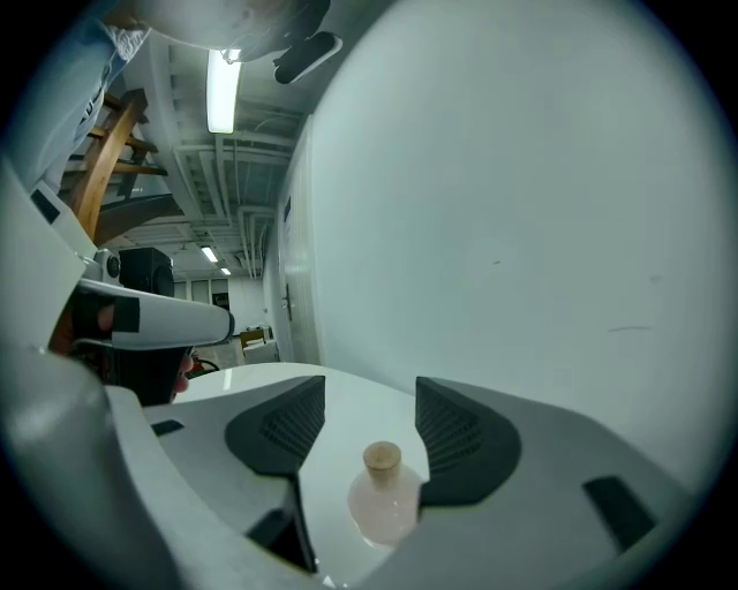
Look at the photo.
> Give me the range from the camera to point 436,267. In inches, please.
10.3
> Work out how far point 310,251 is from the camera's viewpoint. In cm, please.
71.4
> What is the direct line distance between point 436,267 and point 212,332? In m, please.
0.277
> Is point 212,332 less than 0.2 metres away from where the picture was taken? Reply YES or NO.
YES
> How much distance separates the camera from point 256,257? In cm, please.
241.0
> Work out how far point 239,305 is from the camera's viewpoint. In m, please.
2.705
